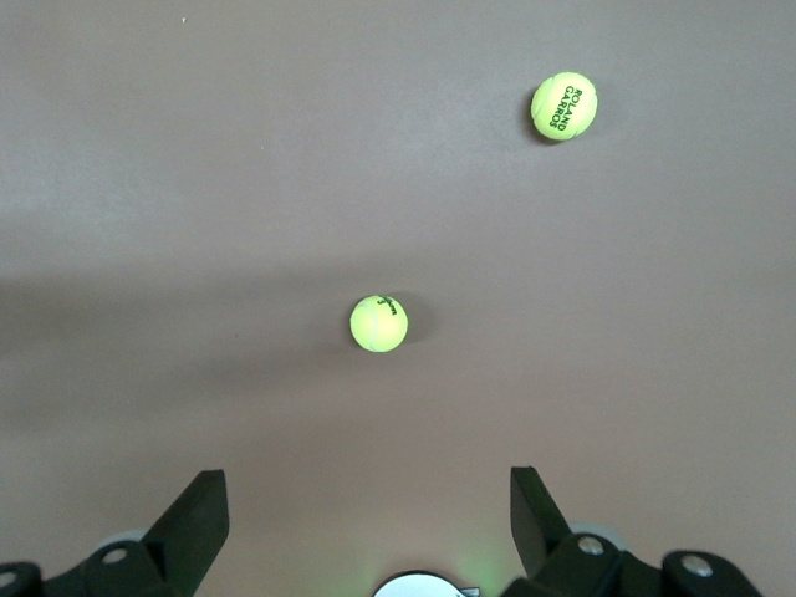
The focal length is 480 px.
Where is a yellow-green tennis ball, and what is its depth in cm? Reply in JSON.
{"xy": [565, 100], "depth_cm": 49.0}
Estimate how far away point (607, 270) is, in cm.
59.9
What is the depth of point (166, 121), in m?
0.56
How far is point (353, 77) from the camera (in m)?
0.55
